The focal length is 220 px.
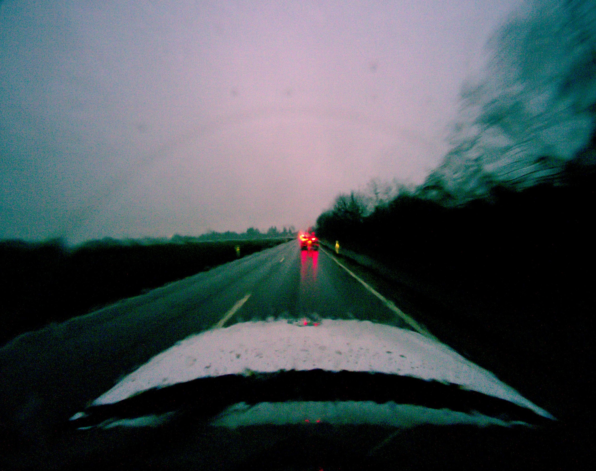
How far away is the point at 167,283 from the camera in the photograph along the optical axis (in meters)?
8.54

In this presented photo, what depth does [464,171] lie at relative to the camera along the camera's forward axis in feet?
41.9

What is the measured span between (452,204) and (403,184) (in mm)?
9587

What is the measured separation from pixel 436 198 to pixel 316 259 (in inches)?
545

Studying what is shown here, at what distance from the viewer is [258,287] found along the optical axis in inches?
263

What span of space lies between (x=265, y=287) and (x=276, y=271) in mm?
2642

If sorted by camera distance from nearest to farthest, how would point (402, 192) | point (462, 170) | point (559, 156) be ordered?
point (559, 156), point (462, 170), point (402, 192)

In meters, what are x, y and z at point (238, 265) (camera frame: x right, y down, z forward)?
(-5.62, 2.71, 19.60)

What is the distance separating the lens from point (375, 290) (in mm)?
6073

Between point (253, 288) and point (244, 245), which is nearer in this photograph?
point (253, 288)

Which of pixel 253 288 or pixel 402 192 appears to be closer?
pixel 253 288

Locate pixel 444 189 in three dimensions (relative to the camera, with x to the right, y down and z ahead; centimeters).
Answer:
(911, -281, 1431)

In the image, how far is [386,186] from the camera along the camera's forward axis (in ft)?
104

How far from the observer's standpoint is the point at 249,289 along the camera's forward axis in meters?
6.60

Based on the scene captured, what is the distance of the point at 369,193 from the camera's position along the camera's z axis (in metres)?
34.6

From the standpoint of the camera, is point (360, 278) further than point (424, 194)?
No

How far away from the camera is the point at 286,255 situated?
17.2 m

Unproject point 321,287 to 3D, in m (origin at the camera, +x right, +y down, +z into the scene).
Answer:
(0.56, 1.57, 6.65)

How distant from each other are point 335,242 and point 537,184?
1250 centimetres

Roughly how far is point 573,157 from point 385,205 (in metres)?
13.5

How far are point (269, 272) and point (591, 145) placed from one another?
10758 mm

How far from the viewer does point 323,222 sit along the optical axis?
53420 millimetres

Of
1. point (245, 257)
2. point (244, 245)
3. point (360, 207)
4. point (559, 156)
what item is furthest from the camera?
point (360, 207)
